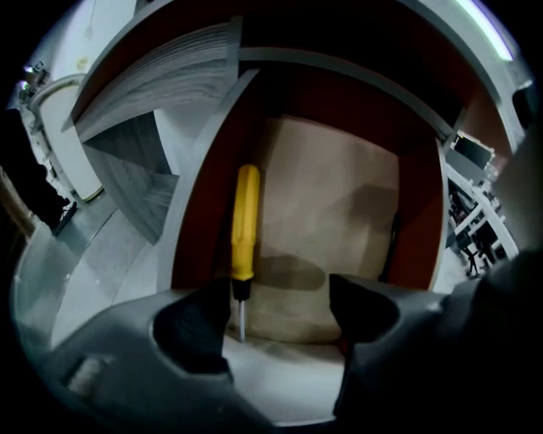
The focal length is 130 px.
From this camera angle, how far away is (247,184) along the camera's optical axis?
10.5 centimetres

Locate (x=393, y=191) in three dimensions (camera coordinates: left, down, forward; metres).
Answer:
(-0.136, -0.027, 0.117)

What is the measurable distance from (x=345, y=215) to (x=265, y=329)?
0.473 ft

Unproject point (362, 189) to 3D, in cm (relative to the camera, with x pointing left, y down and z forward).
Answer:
(-9.0, -2.7, 11.7)

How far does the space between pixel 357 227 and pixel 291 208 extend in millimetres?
70

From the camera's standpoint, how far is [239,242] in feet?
0.337

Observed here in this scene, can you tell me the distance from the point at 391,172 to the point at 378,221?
0.211 feet

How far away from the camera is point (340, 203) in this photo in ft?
0.384

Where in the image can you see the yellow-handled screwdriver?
(247, 219)

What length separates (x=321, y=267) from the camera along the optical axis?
4.44 inches

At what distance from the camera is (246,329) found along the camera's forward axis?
0.355 ft

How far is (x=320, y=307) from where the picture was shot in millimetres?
109

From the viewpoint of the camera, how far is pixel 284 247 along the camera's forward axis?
11.5cm

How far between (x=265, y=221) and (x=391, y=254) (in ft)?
0.463

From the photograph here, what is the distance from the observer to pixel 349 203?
0.383 feet

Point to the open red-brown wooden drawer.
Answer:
[423,213]
